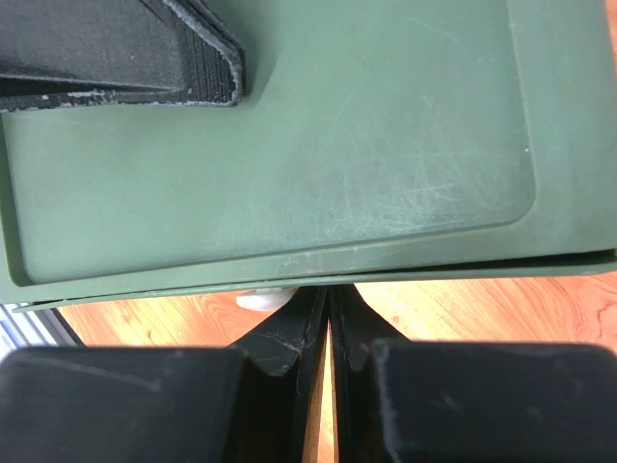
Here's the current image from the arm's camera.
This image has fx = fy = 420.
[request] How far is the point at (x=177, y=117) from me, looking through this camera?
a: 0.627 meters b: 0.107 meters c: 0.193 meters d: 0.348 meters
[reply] b
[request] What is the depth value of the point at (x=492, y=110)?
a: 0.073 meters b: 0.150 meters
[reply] a
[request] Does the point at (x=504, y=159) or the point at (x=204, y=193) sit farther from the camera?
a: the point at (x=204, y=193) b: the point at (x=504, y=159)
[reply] a
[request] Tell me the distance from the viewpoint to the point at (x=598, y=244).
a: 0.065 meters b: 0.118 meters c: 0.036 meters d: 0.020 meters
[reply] a
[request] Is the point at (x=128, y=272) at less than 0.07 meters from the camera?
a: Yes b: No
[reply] b
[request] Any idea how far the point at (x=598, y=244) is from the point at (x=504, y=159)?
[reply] 0.021 meters
